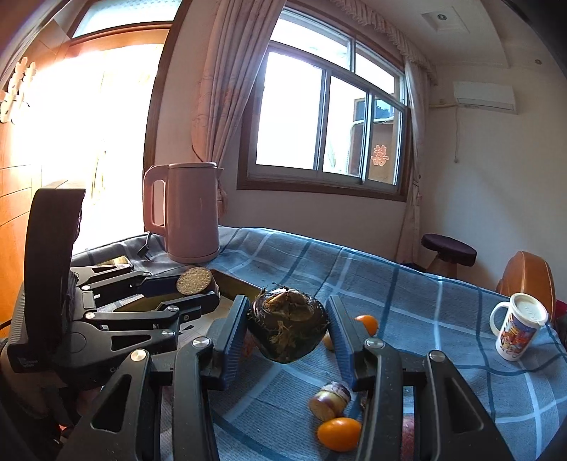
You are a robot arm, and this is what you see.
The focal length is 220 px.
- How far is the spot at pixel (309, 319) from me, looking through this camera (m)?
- 0.101 m
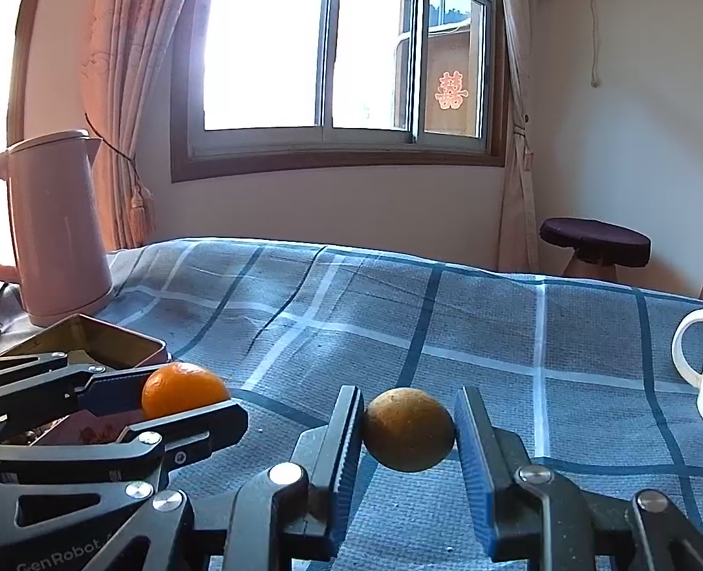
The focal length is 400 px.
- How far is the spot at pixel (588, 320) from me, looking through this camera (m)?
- 0.306 m
